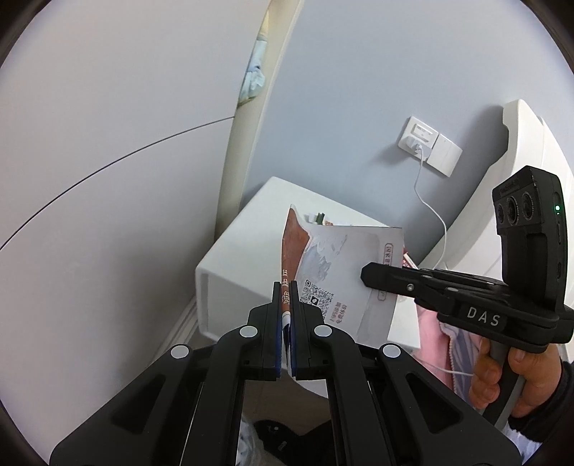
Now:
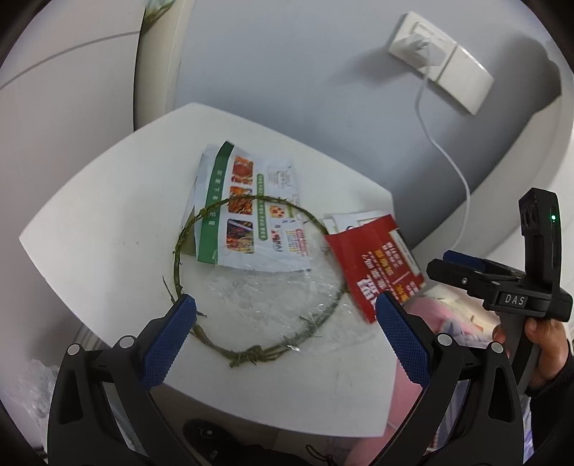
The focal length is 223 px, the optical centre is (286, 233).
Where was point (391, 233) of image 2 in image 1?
[401, 256]
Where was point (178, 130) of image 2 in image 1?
[279, 199]
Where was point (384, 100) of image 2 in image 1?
[393, 177]
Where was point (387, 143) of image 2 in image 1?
[395, 202]
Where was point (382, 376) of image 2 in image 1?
[408, 321]
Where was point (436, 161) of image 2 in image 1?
[425, 210]
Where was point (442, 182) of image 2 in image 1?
[429, 222]
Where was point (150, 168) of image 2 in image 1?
[279, 225]
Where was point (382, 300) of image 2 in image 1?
on the gripper
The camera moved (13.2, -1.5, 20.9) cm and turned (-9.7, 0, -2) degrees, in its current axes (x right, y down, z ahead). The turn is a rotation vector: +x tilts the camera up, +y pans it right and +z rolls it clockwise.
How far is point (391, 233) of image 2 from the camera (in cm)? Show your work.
Same point in image 1: (401, 256)
Lens distortion: too large to triangulate
Depth ~ 24.4 cm
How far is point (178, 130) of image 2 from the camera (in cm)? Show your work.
Same point in image 1: (279, 199)
Lens distortion: too large to triangulate
Depth ~ 24.9 cm
